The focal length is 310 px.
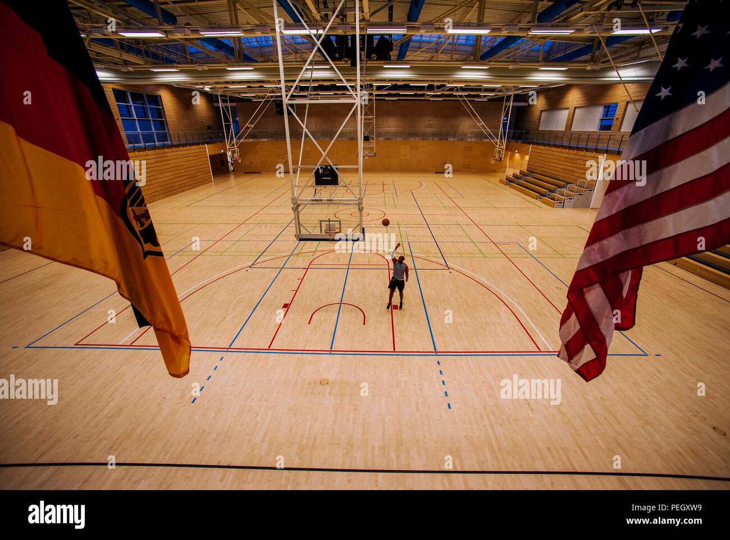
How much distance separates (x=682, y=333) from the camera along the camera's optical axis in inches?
316

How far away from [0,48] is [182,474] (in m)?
5.64

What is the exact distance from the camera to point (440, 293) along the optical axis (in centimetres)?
1000

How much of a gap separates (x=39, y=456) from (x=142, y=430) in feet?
4.98

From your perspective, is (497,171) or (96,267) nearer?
(96,267)

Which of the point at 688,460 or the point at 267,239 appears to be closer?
the point at 688,460

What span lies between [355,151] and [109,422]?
3144 cm

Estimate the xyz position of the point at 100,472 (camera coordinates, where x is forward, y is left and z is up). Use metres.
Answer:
(4.92, 4.17, -3.21)

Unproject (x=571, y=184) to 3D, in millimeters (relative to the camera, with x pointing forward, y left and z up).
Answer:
(20531, -13638, 5626)

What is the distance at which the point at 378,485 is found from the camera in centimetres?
467

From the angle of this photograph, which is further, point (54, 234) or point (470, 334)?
point (470, 334)

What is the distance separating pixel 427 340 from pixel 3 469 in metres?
8.06

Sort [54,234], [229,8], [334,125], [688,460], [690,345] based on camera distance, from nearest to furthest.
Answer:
[54,234]
[688,460]
[690,345]
[229,8]
[334,125]

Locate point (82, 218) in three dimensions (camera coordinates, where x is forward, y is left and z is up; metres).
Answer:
(1.64, 1.49, 0.27)

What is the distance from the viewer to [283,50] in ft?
71.4

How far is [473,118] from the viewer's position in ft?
107

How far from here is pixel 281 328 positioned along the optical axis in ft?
27.1

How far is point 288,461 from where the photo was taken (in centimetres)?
505

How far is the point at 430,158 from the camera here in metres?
33.5

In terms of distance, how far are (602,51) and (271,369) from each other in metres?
21.2

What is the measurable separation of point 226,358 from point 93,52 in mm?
20433

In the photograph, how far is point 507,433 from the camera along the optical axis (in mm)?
5512

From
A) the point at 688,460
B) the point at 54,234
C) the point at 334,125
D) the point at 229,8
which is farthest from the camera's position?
the point at 334,125
